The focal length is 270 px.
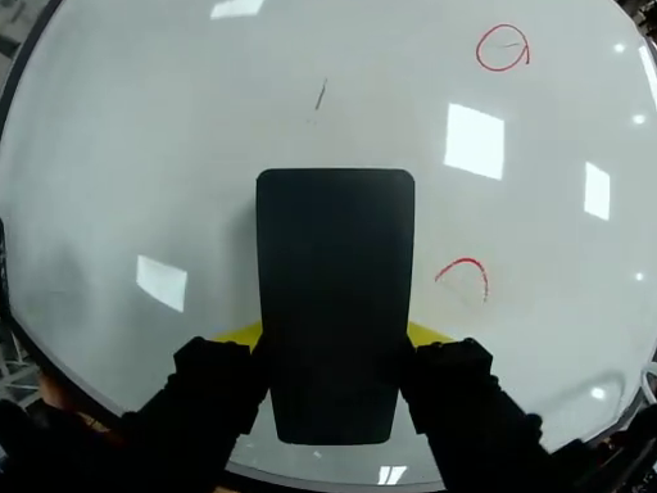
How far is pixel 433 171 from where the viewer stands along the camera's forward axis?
11.3 cm

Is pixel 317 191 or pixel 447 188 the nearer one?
pixel 317 191

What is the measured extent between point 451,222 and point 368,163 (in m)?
0.046

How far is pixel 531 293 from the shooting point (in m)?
0.117

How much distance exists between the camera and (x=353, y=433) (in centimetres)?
9.5

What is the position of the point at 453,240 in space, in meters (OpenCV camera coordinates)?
(0.058, -0.002, 0.116)

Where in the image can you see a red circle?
[503,46]

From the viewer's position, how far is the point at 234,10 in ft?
0.351

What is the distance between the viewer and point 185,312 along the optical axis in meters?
0.124

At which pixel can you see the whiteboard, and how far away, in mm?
(198, 107), 114 mm

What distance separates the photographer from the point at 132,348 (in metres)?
0.129

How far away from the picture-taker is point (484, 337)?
0.393ft

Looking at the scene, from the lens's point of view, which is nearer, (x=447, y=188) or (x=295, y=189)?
(x=295, y=189)

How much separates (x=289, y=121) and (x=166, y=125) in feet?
0.229

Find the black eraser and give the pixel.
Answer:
(336, 286)

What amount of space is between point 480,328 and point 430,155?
0.295ft

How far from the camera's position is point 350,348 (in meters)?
0.089

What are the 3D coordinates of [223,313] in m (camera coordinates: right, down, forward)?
(-0.051, 0.034, 0.123)

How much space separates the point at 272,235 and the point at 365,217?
0.095ft

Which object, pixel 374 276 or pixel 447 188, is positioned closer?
pixel 374 276
